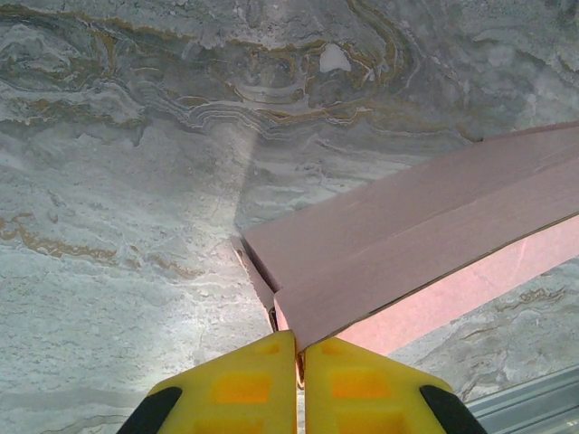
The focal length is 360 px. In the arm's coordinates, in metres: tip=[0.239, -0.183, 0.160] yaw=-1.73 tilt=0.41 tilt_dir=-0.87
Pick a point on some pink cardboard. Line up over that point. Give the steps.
Pink cardboard: pixel (425, 235)
Going straight down, the gripper lands at: (285, 326)
Offset right in the picture ~ 0.056 m
Offset up in the picture ~ 0.023 m
Picture right, in the arm's axes = (cos(yaw), sin(yaw)) = (cos(-1.73), sin(-1.73)) = (-0.159, -0.987)
Picture up, in the arm's axes = (-sin(yaw), cos(yaw)) = (0.987, -0.159)
Move = offset right * picture right + offset up * picture up = 0.056 * (-0.159, -0.987) + 0.023 * (0.987, -0.159) = (0.014, -0.059) m
Target = tip + move = (0.239, -0.183) + (0.014, -0.059) = (0.253, -0.242) m
Length of the move = sqrt(0.014**2 + (-0.059)**2) = 0.061 m
Lined up before the move (within 0.02 m)? 0.061 >= 0.02, so no
